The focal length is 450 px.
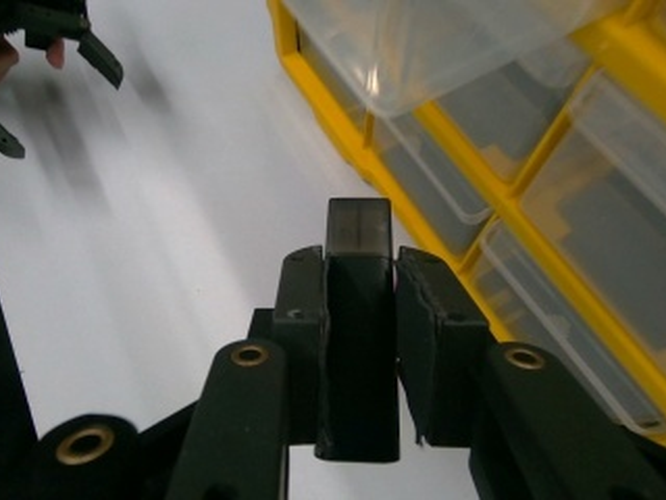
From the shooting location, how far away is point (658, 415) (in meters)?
0.197

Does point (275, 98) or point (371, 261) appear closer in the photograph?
point (371, 261)

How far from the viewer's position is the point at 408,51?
0.117 meters

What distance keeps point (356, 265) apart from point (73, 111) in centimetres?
41.4

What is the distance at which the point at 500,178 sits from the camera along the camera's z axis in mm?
226

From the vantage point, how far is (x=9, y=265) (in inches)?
13.19

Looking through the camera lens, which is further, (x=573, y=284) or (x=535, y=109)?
(x=573, y=284)

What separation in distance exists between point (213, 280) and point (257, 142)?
12.9 centimetres

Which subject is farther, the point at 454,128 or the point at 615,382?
the point at 454,128

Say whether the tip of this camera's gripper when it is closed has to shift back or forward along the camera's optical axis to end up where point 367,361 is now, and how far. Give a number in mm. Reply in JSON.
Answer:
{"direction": "back", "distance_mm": 25}

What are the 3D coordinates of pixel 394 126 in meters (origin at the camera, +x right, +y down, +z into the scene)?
(0.037, -0.075, 0.277)

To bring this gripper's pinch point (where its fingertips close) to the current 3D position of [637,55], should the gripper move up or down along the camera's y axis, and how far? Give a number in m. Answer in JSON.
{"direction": "up", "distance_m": 0.063}

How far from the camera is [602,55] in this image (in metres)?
0.144

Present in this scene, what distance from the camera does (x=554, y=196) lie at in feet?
0.650

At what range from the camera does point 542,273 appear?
22.4 centimetres

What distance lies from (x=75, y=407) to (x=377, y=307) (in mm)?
287

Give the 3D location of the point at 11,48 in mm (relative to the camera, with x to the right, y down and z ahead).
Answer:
(-259, -162, 352)

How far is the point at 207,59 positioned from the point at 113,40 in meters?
0.101

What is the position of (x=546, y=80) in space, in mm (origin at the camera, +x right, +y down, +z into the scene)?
(77, -61, 166)

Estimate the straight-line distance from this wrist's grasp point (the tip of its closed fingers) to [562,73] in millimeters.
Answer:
112

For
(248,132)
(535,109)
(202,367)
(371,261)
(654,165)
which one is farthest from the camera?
(248,132)

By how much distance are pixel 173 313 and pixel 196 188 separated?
0.107 metres

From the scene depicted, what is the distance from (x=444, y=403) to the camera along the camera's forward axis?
7.1 cm

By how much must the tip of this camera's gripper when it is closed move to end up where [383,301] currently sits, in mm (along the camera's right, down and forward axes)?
(6, 4, -23)

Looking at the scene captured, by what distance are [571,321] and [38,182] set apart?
15.76 inches

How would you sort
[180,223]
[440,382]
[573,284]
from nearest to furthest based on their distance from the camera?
1. [440,382]
2. [573,284]
3. [180,223]

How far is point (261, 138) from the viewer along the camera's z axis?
15.36 inches
